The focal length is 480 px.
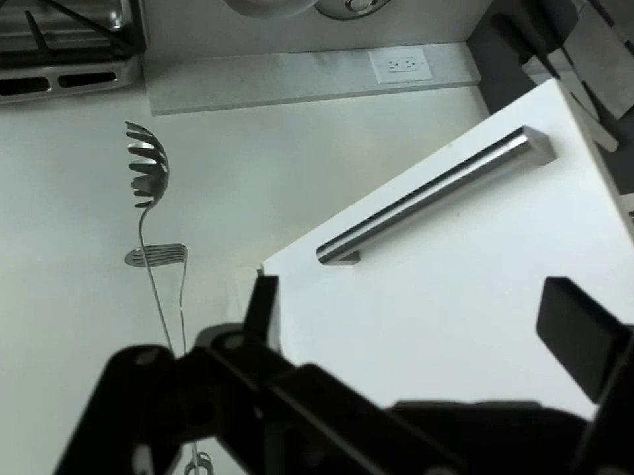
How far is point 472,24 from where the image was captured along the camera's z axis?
3.343 feet

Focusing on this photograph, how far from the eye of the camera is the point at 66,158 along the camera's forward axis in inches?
32.52

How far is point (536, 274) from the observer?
27.4 centimetres

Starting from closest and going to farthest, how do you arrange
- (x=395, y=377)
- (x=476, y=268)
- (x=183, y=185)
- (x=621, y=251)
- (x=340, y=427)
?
(x=340, y=427)
(x=621, y=251)
(x=476, y=268)
(x=395, y=377)
(x=183, y=185)

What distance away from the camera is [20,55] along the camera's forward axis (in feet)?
2.485

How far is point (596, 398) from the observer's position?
12.9 cm

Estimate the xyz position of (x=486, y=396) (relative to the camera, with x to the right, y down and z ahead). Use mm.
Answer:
(102, 96, 292)

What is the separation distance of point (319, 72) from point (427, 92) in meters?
0.233

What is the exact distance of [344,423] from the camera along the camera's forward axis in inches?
3.21

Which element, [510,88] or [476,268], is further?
[510,88]

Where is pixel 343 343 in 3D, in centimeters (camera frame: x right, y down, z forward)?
(2.1, 8.3, 37.8)

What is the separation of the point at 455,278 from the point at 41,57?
29.85 inches

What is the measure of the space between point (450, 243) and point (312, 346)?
6.10 inches

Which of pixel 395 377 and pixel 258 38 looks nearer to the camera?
pixel 395 377

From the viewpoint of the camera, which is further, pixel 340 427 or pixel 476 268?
pixel 476 268

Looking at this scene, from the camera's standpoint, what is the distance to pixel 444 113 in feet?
3.315

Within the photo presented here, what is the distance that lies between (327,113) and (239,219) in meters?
0.285

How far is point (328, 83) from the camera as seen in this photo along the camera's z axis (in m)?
0.968

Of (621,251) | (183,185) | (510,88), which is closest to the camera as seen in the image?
(621,251)

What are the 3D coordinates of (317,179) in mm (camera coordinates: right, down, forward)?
(2, -108, 905)

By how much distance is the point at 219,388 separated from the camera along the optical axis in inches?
4.40

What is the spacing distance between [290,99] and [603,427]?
915 mm

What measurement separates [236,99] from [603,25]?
61.0 centimetres
